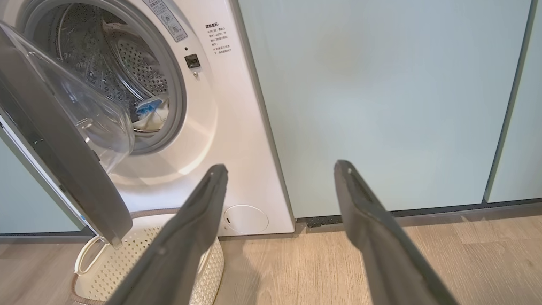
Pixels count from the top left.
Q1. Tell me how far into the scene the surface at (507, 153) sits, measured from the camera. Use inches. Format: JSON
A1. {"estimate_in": 17.8}

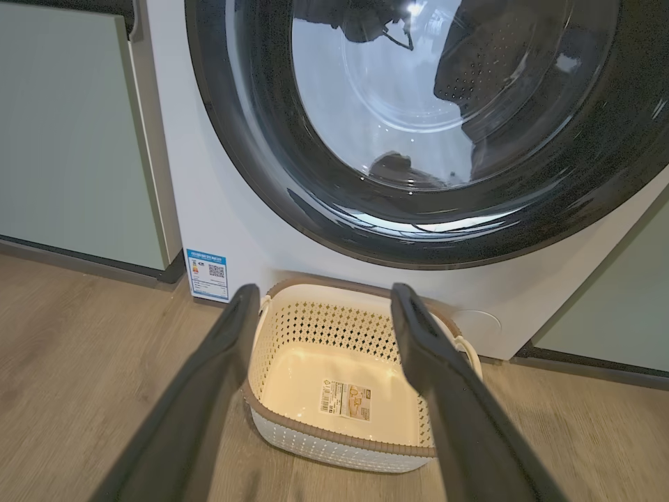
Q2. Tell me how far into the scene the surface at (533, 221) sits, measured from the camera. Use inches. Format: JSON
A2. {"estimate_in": 14.7}

